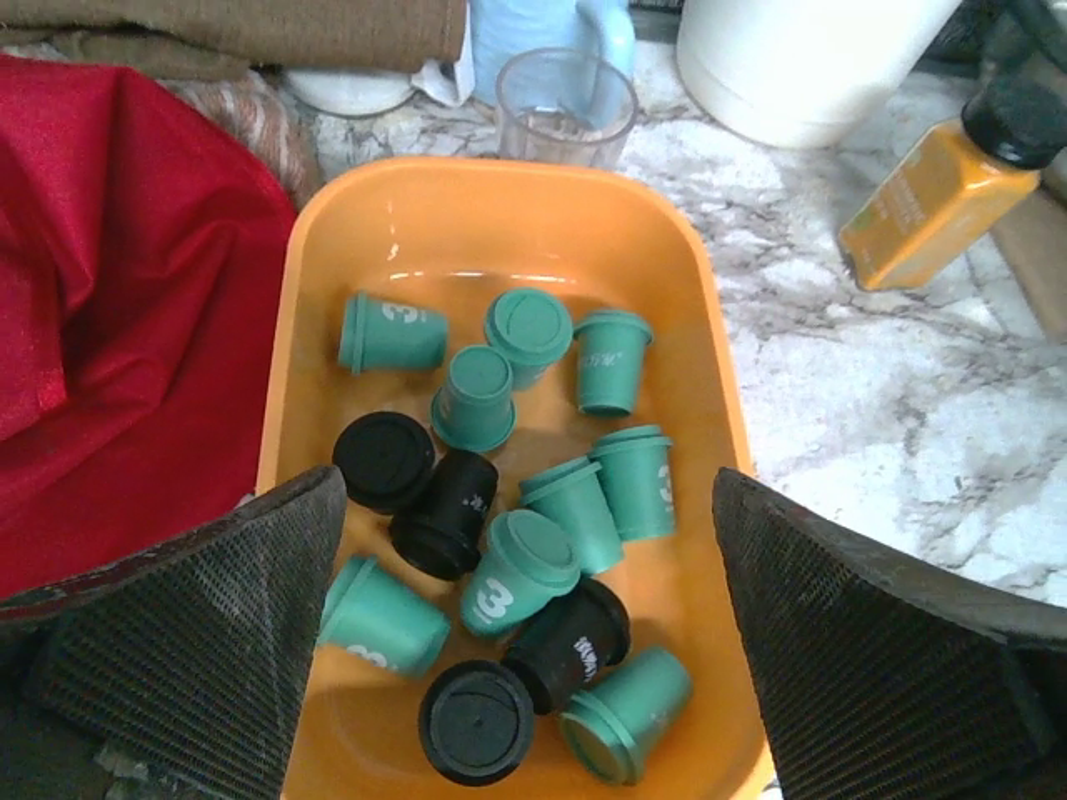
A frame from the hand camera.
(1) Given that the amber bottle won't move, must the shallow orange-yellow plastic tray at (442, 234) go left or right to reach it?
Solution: Right.
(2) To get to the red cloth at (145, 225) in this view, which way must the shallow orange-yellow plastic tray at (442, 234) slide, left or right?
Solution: Left.
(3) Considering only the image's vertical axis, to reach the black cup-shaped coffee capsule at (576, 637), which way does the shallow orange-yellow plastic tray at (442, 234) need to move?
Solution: Down.
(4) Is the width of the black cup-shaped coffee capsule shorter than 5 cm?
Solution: Yes.
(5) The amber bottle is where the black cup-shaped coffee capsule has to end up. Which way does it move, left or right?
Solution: Right.
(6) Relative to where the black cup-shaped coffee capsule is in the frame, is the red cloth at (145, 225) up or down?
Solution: Up.
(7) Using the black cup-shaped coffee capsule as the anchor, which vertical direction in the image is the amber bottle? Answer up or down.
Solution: Up.
